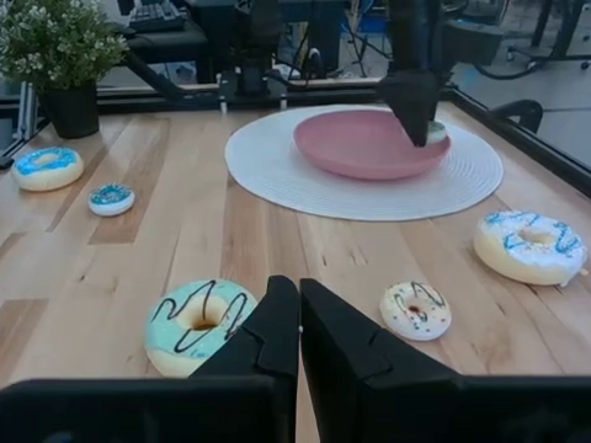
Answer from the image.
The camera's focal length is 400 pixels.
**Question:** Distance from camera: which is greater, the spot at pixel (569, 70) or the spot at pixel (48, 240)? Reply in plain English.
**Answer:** Of the pair the spot at pixel (569, 70) and the spot at pixel (48, 240), the one farther out is the spot at pixel (569, 70).

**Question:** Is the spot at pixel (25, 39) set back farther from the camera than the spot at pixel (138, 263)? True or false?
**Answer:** true

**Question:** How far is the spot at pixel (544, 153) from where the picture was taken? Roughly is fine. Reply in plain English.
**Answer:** The camera sees the spot at pixel (544, 153) at a depth of 534 mm.

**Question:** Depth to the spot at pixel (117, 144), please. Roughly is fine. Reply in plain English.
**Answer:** The spot at pixel (117, 144) sits 579 mm from the camera.

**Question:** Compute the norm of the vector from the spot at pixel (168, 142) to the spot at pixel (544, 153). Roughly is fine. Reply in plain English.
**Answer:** The distance from the spot at pixel (168, 142) to the spot at pixel (544, 153) is 511 mm.

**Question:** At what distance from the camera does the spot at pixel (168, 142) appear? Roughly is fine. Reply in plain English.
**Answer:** The distance from the camera to the spot at pixel (168, 142) is 589 mm.

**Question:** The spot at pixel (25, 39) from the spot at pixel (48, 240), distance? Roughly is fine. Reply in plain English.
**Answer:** Going straight from the spot at pixel (25, 39) to the spot at pixel (48, 240) covers 286 mm.

